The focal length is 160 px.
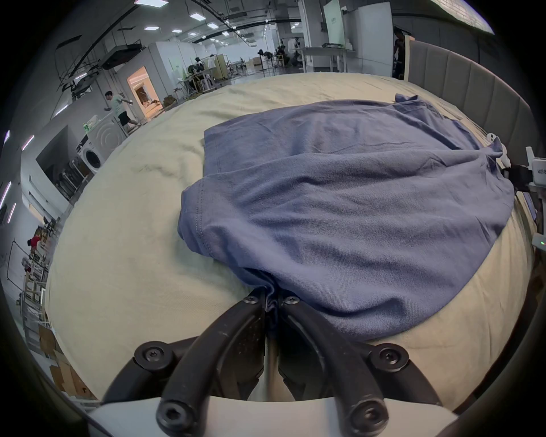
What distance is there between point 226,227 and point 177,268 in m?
0.055

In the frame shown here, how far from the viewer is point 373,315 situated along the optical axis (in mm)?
77

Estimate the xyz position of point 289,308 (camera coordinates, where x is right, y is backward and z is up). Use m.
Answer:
(0.009, -0.077, -0.047)

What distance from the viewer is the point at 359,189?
4.88 inches

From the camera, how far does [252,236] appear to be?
0.109 metres

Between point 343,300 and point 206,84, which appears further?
point 206,84

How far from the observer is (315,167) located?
0.132 meters

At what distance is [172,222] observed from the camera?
0.137m

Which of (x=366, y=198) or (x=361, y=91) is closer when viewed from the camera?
(x=366, y=198)

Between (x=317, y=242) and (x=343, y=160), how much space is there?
81 mm

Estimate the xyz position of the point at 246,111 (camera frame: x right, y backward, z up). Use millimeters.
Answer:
(-52, -271, 213)

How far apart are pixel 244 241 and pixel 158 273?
0.084 meters

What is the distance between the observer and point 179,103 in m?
3.920

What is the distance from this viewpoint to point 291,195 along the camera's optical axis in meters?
0.131

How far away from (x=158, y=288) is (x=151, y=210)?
0.097m

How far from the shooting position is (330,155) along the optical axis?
0.451 feet

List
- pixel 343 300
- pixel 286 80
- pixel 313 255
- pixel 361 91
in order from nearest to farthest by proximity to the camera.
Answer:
pixel 343 300 < pixel 313 255 < pixel 361 91 < pixel 286 80

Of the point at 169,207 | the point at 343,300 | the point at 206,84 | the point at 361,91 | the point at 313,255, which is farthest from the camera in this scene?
the point at 206,84

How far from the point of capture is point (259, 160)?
0.161 meters

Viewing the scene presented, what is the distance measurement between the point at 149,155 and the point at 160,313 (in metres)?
0.328

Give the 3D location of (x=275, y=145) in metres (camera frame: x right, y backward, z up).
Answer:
(0.002, -0.175, 0.085)

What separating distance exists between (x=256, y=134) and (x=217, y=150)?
2.21 inches

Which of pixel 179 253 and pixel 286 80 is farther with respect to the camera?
pixel 286 80
